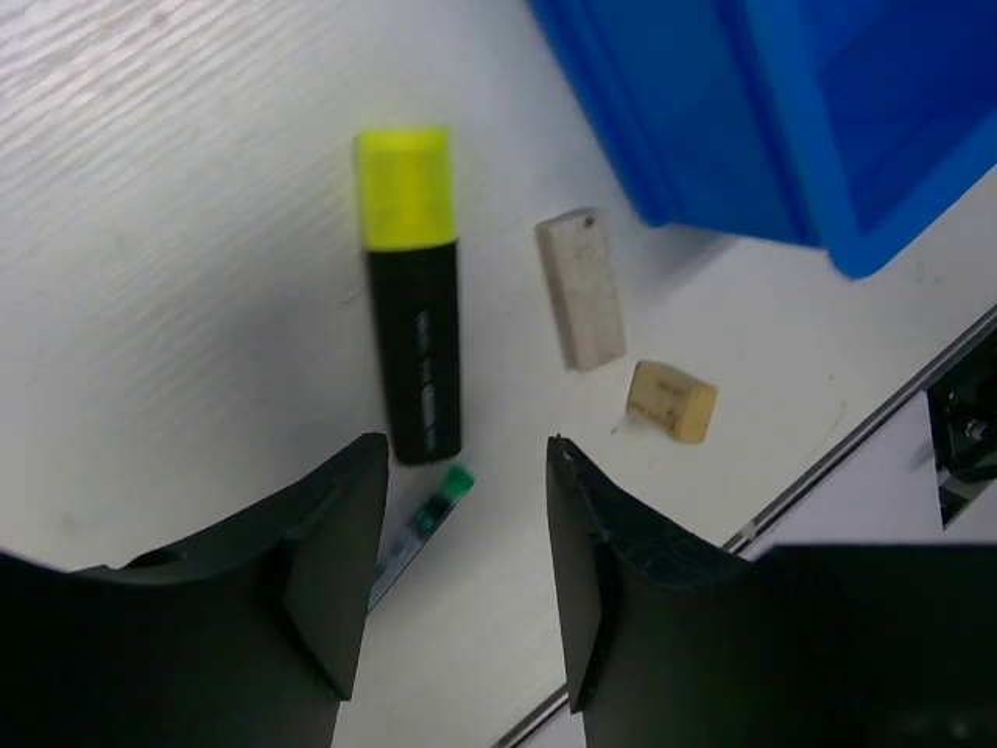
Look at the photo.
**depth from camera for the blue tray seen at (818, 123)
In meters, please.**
about 0.130 meters

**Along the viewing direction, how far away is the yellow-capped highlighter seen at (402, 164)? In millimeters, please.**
about 165 millimeters

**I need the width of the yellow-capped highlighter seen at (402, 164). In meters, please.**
about 0.025 meters

